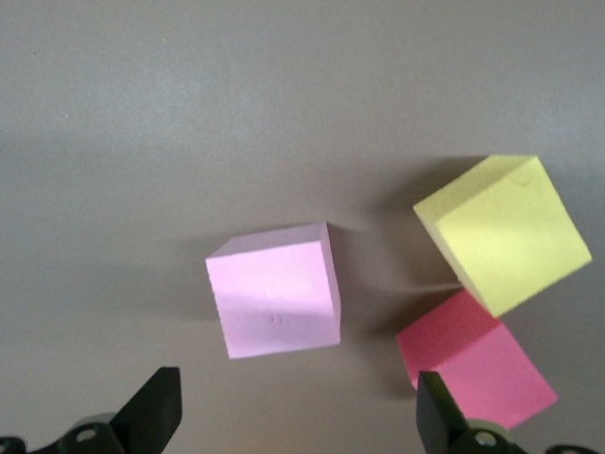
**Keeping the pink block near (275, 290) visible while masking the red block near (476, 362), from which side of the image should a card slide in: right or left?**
Right

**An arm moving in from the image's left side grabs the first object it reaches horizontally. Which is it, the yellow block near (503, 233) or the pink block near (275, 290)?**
The pink block

